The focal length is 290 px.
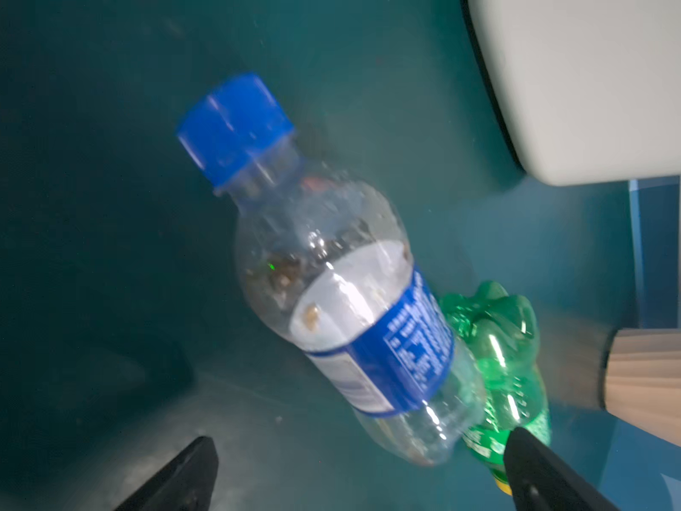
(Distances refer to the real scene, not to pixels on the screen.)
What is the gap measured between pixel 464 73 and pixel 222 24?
0.514 ft

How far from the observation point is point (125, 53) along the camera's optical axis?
0.332ft

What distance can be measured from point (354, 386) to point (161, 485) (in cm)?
5.8

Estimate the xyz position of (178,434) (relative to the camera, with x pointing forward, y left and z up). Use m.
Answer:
(0.106, 0.061, -0.063)

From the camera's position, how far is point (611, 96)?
0.546ft

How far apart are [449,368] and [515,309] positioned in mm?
70

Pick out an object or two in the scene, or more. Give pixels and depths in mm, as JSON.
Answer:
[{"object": "blue-capped bottle", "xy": [330, 283], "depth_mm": 85}]

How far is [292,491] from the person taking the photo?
0.132m

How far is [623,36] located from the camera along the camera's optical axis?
0.484 feet

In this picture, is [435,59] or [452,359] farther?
[435,59]

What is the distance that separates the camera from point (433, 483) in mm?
196

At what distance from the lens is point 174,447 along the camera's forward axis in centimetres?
10.6

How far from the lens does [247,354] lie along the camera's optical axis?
0.121m

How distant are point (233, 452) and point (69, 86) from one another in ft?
0.427

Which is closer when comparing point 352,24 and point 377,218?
point 377,218

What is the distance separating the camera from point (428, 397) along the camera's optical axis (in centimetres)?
9.9

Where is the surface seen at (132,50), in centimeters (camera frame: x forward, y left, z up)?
(10.2, 6.6, 6.1)
